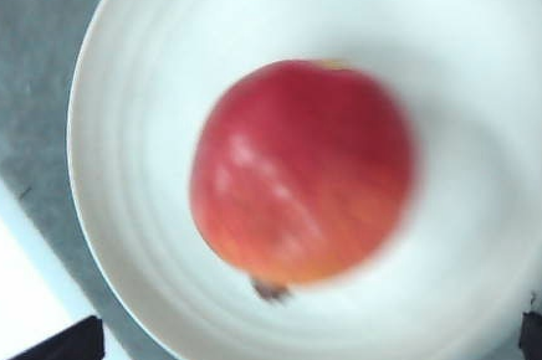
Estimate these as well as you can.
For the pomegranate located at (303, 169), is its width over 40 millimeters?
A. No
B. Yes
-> B
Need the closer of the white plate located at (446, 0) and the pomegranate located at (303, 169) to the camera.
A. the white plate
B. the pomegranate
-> B
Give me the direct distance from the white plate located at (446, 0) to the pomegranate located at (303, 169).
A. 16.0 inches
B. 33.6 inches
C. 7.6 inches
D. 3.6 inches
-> D
